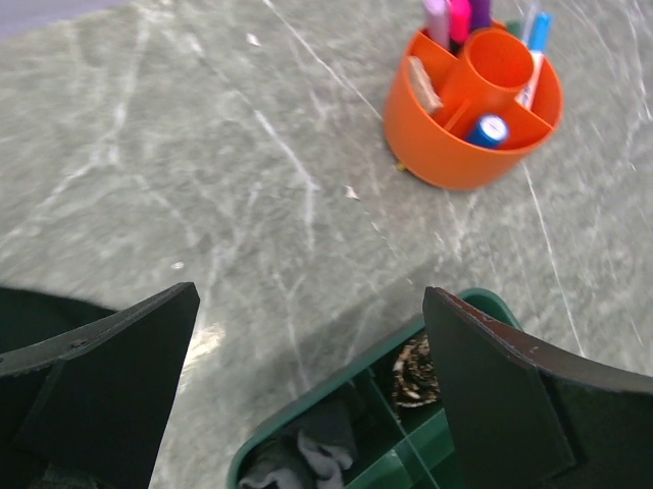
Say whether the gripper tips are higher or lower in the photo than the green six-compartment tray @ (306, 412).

Higher

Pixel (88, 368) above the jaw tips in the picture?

No

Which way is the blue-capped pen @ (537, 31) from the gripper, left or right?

Right

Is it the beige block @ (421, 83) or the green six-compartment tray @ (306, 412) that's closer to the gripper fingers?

The green six-compartment tray

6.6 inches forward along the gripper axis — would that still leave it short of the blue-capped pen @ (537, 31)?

Yes

